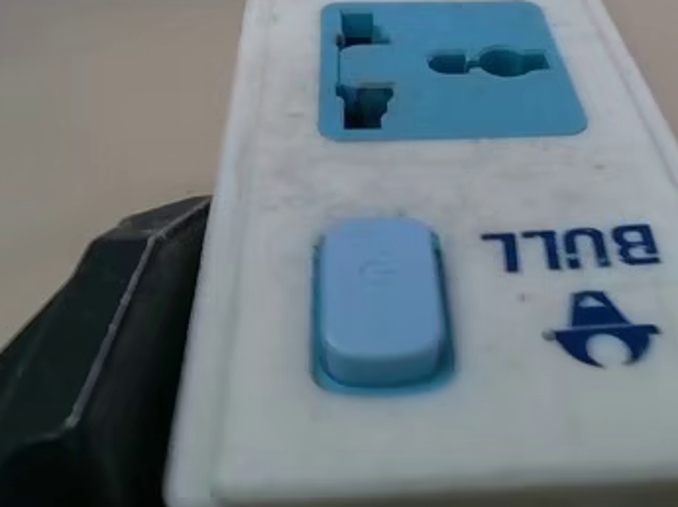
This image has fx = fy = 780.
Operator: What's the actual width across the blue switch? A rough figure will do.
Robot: 1 centimetre.
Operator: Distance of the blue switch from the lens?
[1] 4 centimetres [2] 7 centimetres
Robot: [2] 7 centimetres
